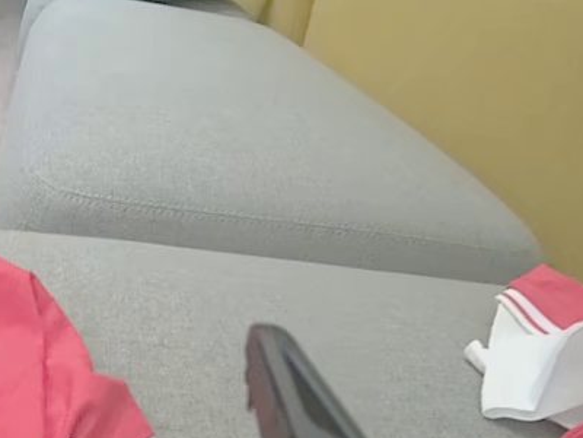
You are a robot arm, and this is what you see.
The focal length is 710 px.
Q: between the point at <153, 50> and the point at <321, 29> which is further from camera
A: The point at <321, 29>
Q: between the point at <526, 409> and the point at <268, 197> which is further from camera
A: The point at <268, 197>
Q: between the point at <580, 251> and the point at <238, 5> which is further from camera
A: The point at <238, 5>
Q: Range to the point at <214, 356>?
A: 34.8 centimetres
